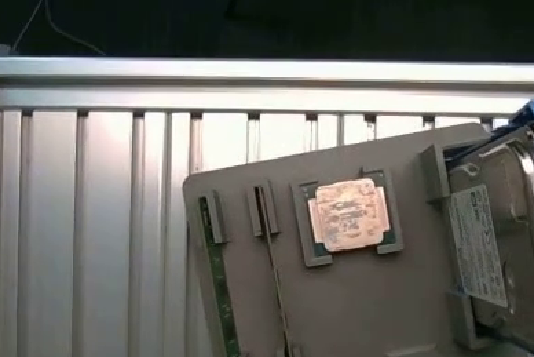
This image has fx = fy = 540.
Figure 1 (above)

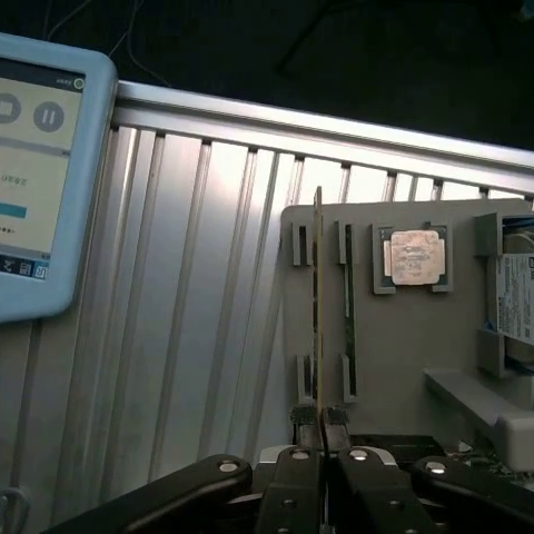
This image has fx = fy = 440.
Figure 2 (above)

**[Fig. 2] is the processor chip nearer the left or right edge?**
right

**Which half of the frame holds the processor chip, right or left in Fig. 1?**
right

